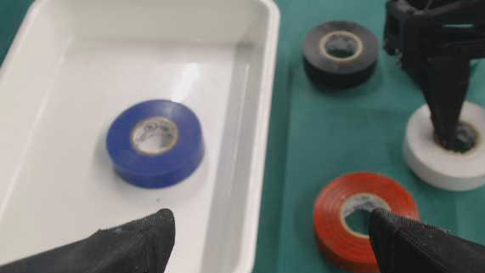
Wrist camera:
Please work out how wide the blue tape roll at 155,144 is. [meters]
I'd estimate 0.071 m.
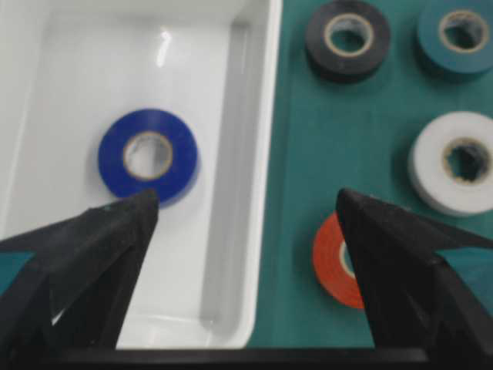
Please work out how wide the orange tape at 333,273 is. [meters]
I'd estimate 0.021 m.
